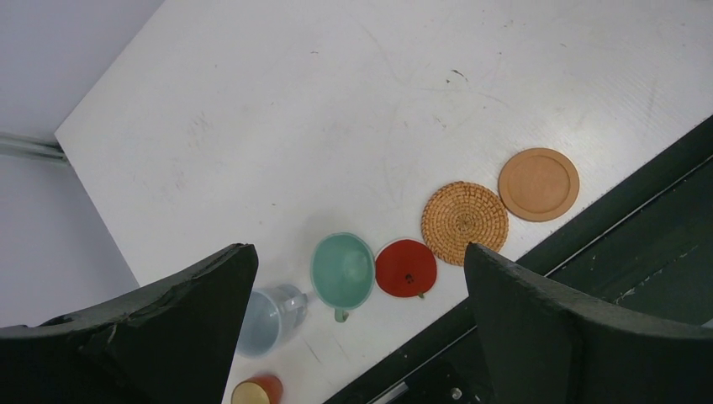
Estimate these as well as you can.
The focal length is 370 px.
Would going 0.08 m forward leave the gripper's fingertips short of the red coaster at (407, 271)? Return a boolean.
true
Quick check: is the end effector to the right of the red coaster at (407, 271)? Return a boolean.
false
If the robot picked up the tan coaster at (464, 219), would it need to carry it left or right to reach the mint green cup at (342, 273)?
left
